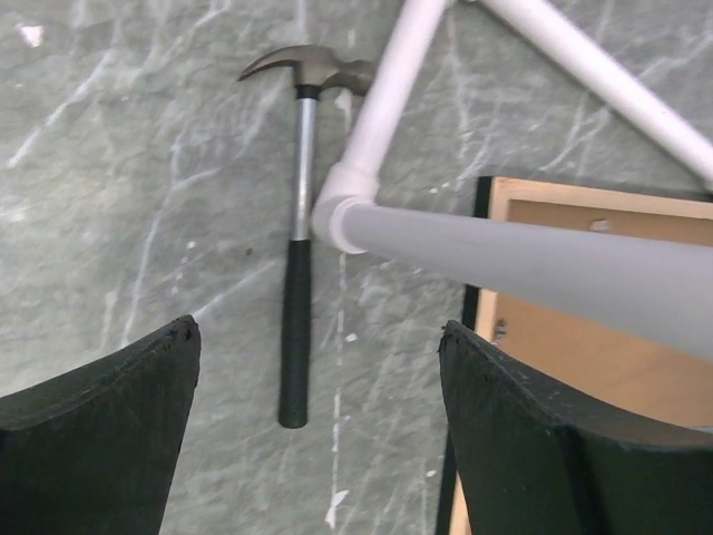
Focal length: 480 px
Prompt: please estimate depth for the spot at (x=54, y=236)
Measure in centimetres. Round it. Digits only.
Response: 26

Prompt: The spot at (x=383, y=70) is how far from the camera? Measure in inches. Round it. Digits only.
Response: 12

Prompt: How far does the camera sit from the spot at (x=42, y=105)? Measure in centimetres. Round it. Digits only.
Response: 25

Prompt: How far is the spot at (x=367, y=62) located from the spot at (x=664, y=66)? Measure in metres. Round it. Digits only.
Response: 0.29

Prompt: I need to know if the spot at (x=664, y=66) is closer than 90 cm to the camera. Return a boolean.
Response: True

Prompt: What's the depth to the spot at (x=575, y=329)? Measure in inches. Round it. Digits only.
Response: 16

